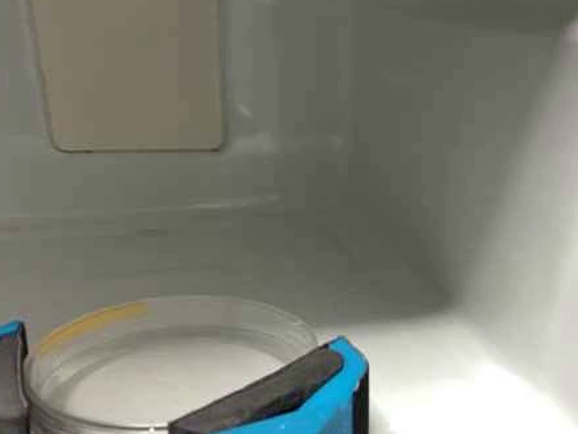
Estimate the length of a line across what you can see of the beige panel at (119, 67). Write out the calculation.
True size ~ 11.0 cm
Edges: (39, 69), (222, 66)
Size in the image = sqrt((222 - 39)**2 + (69 - 66)**2) = 183 px
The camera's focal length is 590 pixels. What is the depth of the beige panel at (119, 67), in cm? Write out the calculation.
Depth = focal length * true size / size in the image = 590 * 11.0 / 183 = 35.5 cm
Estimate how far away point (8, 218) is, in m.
0.377
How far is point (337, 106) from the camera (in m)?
0.423
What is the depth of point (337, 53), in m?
0.408
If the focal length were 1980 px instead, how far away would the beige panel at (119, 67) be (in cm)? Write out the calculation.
Depth = focal length * true size / size in the image = 1980 * 11.0 / 183 = 119.0 cm
